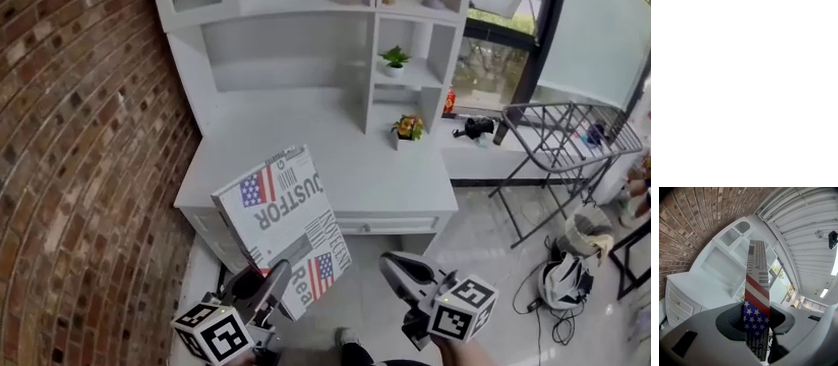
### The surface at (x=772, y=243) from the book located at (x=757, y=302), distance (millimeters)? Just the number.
1716

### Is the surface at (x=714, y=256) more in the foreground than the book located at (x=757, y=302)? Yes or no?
no

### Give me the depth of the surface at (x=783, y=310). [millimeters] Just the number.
59

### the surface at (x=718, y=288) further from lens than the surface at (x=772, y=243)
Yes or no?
no

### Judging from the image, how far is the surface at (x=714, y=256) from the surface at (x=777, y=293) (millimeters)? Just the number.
2721

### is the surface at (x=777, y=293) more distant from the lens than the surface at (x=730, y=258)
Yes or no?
yes

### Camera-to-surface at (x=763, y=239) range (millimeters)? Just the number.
835

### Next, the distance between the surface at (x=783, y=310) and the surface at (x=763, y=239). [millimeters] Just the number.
1085

